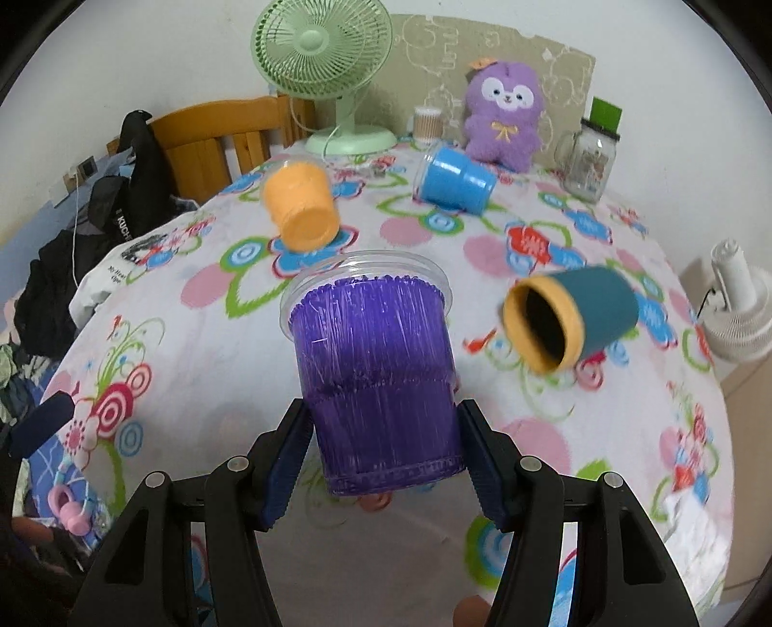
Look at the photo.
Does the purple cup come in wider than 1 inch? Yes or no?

yes

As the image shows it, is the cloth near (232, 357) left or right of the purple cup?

left

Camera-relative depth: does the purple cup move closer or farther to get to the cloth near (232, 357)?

farther

